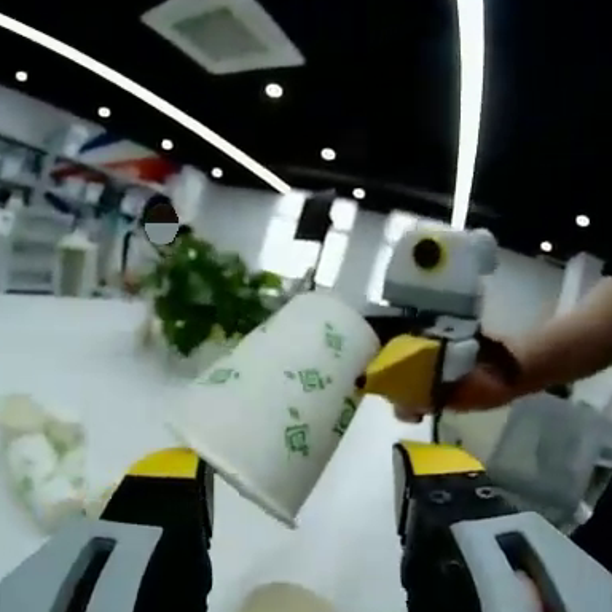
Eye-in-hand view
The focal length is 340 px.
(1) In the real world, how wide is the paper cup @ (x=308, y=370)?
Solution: 5.2 cm
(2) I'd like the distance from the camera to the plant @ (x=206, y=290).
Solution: 67.7 cm
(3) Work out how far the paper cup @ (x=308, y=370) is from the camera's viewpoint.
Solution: 12.2 cm
